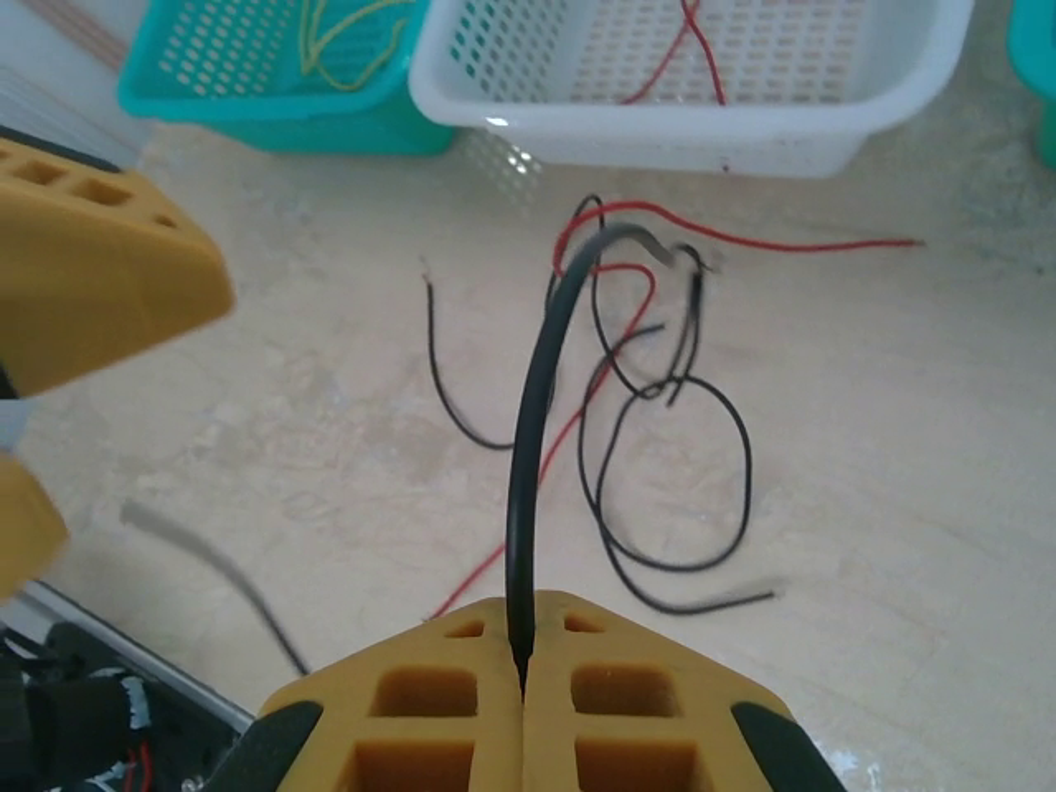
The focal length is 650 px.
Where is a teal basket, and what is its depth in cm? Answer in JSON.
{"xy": [215, 65], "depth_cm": 51.9}
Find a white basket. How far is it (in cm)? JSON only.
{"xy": [819, 73], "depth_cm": 37.5}
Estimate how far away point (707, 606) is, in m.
0.333
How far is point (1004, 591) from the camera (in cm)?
28.8
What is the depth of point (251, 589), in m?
0.446
